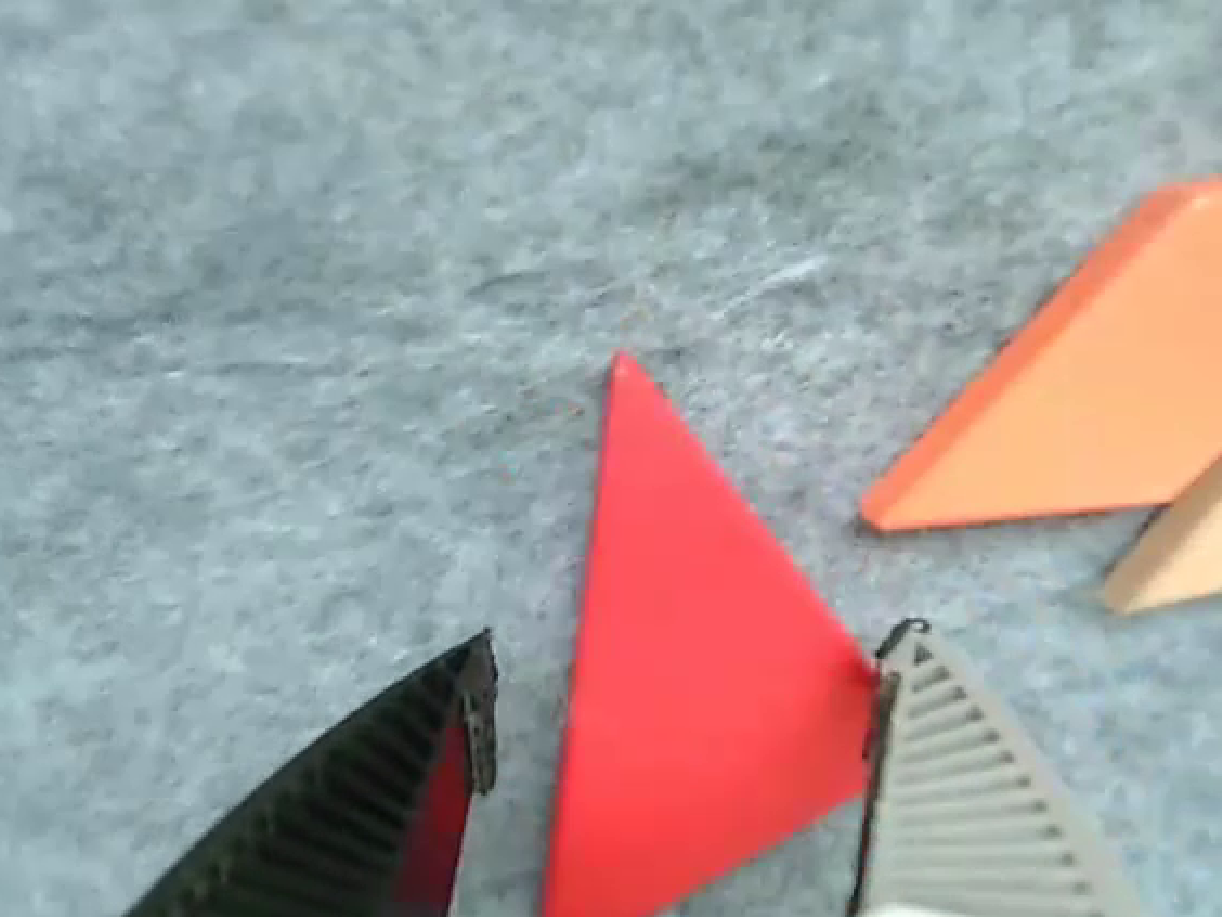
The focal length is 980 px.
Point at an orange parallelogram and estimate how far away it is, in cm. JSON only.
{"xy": [1114, 380], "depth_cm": 10.8}
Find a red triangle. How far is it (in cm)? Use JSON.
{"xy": [692, 675], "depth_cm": 12.6}
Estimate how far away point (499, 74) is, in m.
0.10
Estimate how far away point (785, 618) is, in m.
0.12
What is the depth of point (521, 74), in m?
0.10
